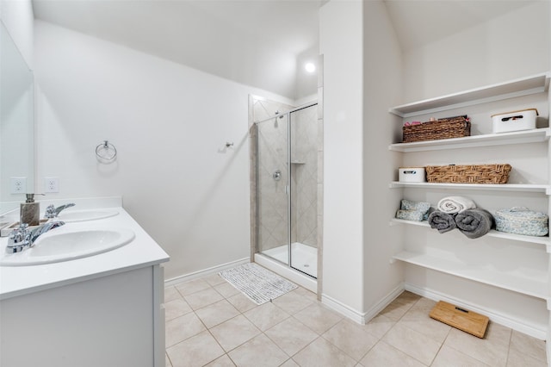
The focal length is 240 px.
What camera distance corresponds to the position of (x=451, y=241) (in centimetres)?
201

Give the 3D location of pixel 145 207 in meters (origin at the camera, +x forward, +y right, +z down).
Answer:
(2.23, -1.21, 0.22)

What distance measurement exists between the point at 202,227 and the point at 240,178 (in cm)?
70

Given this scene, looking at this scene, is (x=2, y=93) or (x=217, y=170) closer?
(x=2, y=93)

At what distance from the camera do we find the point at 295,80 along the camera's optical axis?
325cm

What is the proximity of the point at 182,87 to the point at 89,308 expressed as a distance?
2135mm

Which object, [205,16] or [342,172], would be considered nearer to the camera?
[342,172]

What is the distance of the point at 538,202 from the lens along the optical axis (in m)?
1.61

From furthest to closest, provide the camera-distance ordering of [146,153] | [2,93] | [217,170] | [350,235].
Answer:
[217,170]
[146,153]
[350,235]
[2,93]

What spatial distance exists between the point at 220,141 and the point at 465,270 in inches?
98.0

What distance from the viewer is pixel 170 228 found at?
7.80ft

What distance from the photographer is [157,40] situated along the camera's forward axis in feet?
7.14

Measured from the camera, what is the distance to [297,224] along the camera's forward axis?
306 centimetres

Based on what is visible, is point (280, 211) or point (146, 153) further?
point (280, 211)

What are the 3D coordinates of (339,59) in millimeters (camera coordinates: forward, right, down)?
(1886, 504, -978)

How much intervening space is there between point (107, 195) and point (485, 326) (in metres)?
3.08

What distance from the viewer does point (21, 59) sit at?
4.81 feet

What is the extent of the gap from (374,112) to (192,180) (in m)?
1.82

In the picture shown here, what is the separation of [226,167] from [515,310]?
2.72 metres

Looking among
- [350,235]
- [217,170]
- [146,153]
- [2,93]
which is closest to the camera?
[2,93]

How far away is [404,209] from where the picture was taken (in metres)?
2.16

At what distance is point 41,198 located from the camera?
177 cm

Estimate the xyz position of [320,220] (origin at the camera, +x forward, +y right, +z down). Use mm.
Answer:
(2076, 391, 324)
